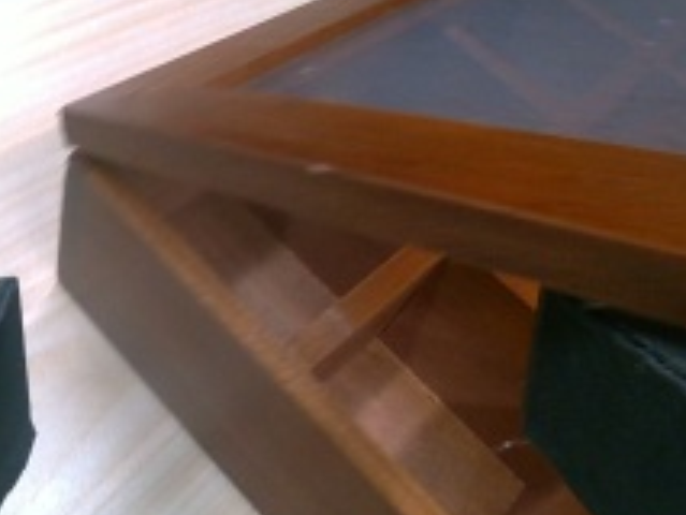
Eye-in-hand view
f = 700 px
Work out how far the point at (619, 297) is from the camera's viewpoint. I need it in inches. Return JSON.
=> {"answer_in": 3}
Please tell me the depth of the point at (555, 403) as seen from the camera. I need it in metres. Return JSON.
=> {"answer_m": 0.10}
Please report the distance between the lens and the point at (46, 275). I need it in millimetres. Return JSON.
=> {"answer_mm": 185}
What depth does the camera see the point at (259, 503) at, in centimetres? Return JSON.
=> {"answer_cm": 17}
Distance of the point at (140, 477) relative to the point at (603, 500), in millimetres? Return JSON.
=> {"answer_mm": 114}
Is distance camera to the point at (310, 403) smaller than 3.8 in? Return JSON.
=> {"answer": false}
